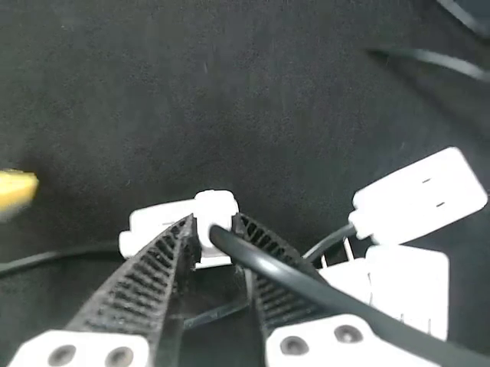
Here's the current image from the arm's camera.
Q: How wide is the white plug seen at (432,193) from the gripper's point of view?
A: Probably around 0.030 meters.
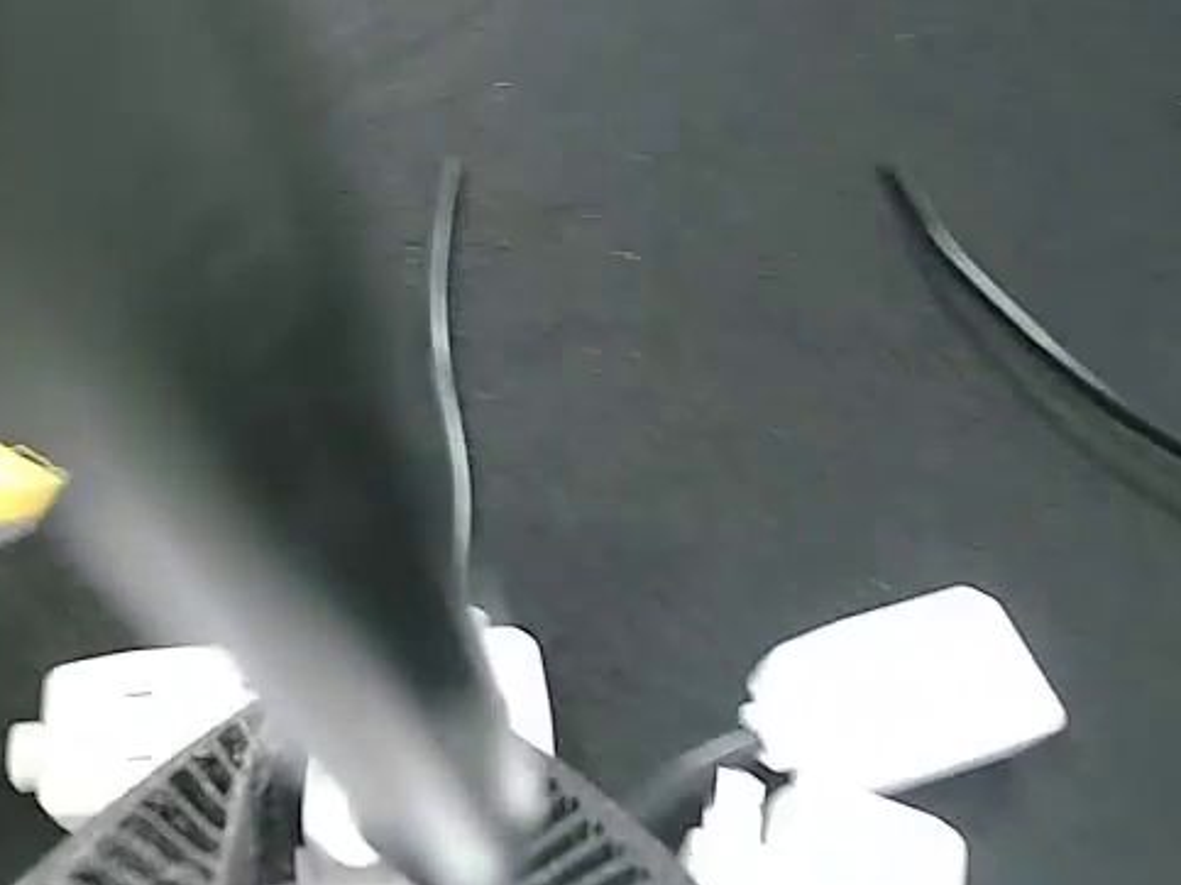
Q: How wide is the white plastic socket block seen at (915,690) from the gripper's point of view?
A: Probably around 0.032 meters.
